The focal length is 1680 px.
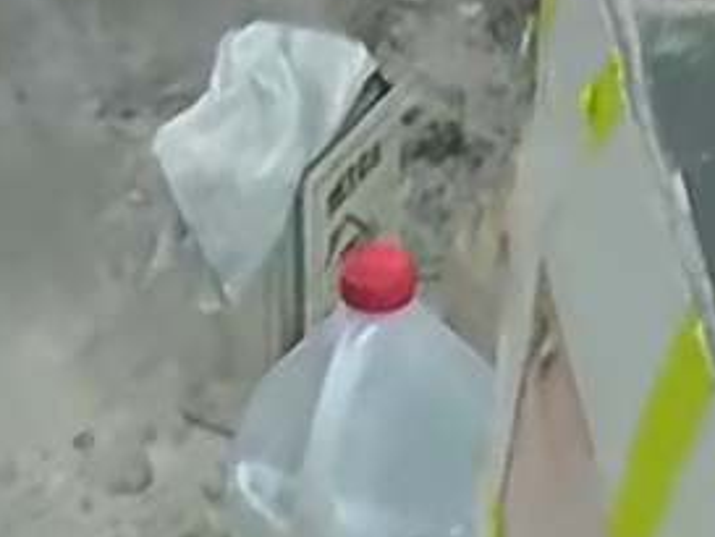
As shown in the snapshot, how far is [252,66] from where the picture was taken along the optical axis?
1.119 meters

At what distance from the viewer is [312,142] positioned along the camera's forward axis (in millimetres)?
1088

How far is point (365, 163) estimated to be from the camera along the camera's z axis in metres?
1.152

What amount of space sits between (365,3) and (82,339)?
54.5 centimetres

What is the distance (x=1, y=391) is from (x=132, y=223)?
0.765ft

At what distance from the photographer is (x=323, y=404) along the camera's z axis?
878 mm

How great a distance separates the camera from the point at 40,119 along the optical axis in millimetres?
1561

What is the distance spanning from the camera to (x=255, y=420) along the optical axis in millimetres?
956

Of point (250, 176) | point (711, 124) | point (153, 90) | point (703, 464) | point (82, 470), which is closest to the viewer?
point (703, 464)

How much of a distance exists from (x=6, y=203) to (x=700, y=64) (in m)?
1.189

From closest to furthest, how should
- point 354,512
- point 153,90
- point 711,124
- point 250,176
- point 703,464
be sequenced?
point 703,464
point 711,124
point 354,512
point 250,176
point 153,90

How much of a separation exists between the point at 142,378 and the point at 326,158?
0.913 feet

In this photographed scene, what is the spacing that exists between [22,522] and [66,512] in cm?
3.2

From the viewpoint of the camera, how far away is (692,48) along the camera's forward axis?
0.368 metres

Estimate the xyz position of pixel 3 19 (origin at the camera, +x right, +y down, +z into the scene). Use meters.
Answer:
(-0.353, -0.248, 1.683)

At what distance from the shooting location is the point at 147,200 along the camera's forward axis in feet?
4.797

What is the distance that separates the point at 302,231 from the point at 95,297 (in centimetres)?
29.8

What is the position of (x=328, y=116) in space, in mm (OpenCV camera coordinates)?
(-19, -99, 1105)

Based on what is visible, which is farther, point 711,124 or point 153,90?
point 153,90

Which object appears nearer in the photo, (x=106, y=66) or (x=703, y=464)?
(x=703, y=464)

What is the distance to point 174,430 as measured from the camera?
1.233 m

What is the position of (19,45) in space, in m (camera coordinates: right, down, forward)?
(-0.332, -0.218, 1.657)

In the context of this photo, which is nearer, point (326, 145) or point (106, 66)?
point (326, 145)
